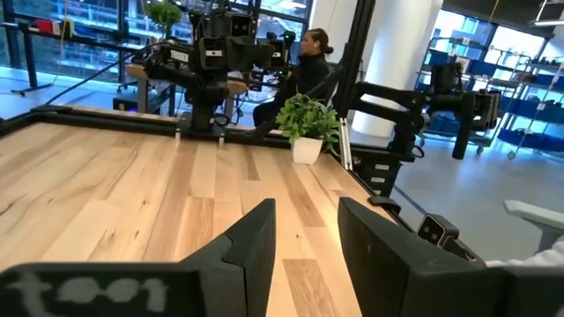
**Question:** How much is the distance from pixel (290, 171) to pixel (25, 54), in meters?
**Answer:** 4.266 meters.

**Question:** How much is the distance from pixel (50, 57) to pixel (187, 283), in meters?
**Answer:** 4.566 meters.

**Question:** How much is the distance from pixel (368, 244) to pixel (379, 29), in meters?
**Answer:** 4.033 meters.

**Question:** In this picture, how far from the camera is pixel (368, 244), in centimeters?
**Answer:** 7.8 centimeters.

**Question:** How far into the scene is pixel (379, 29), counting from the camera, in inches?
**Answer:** 139.9 inches.

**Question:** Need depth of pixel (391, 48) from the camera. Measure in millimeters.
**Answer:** 3522 millimeters.

